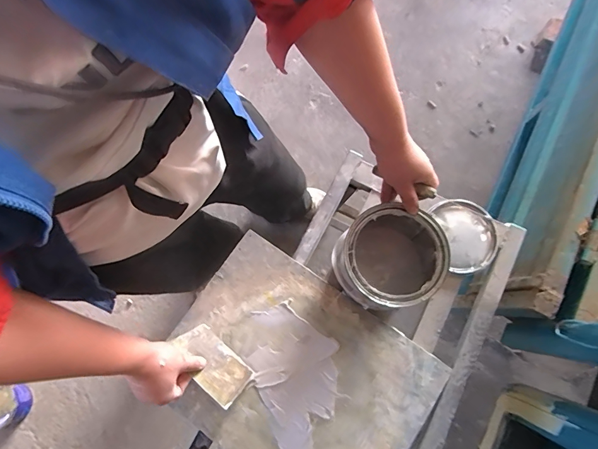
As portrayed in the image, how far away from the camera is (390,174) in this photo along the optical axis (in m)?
0.549

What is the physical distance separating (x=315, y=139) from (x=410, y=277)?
96.9cm

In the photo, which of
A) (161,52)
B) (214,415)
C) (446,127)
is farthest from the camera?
(446,127)

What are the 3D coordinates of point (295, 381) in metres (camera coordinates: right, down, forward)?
(-0.006, 0.271, 0.661)

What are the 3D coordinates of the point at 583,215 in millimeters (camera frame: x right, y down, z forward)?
(522, -17, 705)

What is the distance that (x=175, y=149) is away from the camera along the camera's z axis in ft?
1.319

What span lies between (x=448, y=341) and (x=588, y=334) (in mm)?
864

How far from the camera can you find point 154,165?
1.257 ft

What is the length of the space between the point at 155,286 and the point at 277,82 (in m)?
1.104

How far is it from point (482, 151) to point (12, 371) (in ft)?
5.119

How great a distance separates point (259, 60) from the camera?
163.3 centimetres

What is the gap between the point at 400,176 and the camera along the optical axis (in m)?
0.545

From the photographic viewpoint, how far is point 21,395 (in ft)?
4.209

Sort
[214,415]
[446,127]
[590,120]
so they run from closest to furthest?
[214,415]
[590,120]
[446,127]

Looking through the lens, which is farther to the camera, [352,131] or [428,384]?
[352,131]

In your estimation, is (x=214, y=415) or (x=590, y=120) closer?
(x=214, y=415)

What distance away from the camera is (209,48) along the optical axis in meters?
0.288

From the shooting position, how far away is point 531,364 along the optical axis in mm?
1332

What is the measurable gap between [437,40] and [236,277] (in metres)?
1.491

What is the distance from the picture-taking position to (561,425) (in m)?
0.693

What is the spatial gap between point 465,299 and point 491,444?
0.338 metres

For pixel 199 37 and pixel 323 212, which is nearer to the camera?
pixel 199 37

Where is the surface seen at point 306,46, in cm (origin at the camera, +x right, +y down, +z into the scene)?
(0.8, -20.0, 43.1)
